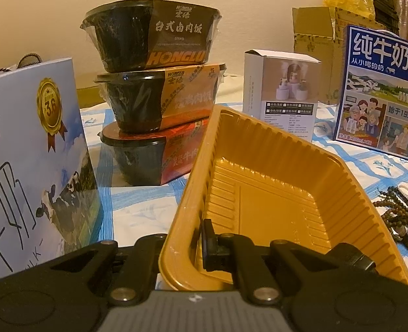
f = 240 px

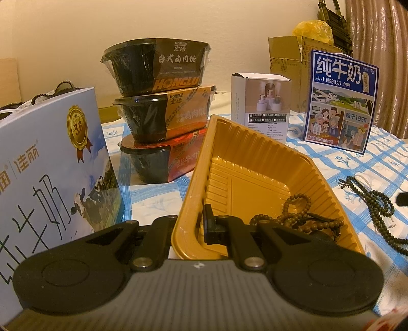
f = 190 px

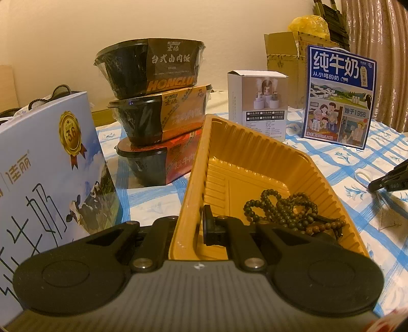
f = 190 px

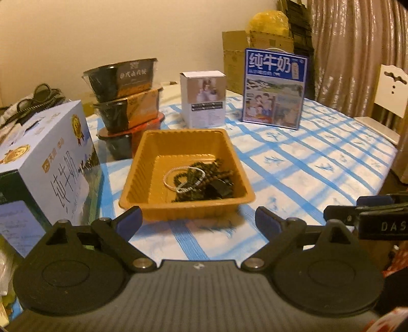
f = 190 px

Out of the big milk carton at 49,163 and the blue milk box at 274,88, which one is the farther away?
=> The blue milk box
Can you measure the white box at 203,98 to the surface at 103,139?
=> 33.7 centimetres
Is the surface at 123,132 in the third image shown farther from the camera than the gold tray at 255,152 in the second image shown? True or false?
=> True
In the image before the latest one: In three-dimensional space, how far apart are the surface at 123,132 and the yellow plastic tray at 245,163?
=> 46.1 centimetres
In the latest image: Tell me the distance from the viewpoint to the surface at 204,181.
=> 35.0 centimetres
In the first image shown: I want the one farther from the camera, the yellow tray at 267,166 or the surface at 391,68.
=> The surface at 391,68
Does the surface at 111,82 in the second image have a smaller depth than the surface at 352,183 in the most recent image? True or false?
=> False
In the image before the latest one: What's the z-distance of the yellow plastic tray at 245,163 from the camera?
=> 32.4 centimetres
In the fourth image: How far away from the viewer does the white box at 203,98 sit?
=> 59.9 centimetres
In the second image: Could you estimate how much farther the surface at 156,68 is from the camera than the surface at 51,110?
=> 14.2 centimetres
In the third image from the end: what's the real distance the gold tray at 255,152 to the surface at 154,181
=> 19.1 centimetres
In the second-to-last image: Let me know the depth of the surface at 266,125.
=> 46.4 centimetres
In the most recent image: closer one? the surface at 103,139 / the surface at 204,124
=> The surface at 103,139
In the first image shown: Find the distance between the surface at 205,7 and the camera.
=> 28.6 centimetres
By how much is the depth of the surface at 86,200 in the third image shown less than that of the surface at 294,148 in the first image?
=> 14.7 centimetres
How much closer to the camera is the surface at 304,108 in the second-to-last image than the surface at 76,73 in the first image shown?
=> 51.5 centimetres
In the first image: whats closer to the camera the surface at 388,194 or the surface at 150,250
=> The surface at 150,250
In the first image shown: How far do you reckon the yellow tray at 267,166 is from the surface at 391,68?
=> 40.0 centimetres
